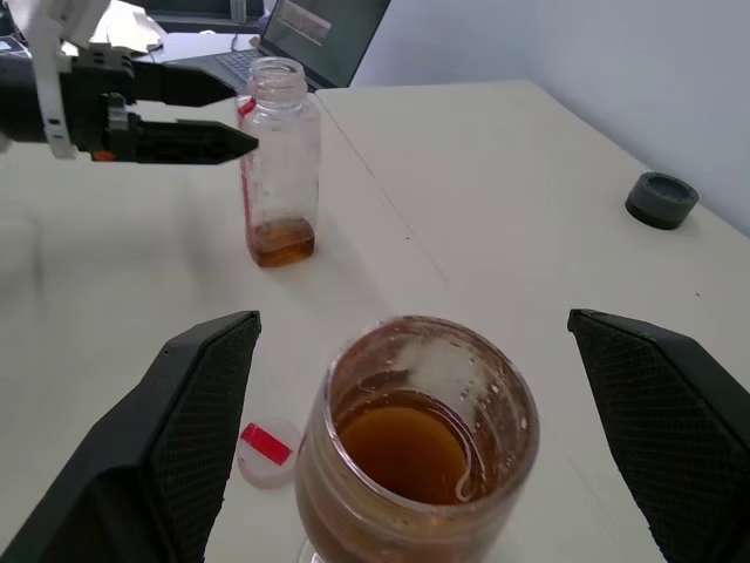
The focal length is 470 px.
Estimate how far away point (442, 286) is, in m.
0.41
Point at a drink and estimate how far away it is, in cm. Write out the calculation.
Position in the image: (285, 241)
Edge pixels: (249, 248), (314, 236)
Size in pixels = sqrt((314 - 249)^2 + (248 - 236)^2) = 66 px
Physical size: about 5.6 cm
Depth = focal length * physical size / size in pixels = 470 * 5.6 / 66 = 39.9 cm
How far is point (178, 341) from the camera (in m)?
0.08
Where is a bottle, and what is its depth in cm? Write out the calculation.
Position in the image: (279, 170)
Edge pixels: (276, 58), (285, 264)
Size in pixels = sqrt((285 - 276)^2 + (264 - 58)^2) = 206 px
Physical size: about 16.2 cm
Depth = focal length * physical size / size in pixels = 470 * 16.2 / 206 = 37.0 cm
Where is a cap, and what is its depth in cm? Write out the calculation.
Position in the image: (270, 440)
Edge pixels: (259, 486), (275, 418)
Size in pixels = sqrt((275 - 259)^2 + (486 - 418)^2) = 70 px
Physical size: about 4.0 cm
Depth = focal length * physical size / size in pixels = 470 * 4.0 / 70 = 26.9 cm
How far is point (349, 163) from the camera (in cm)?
53.9
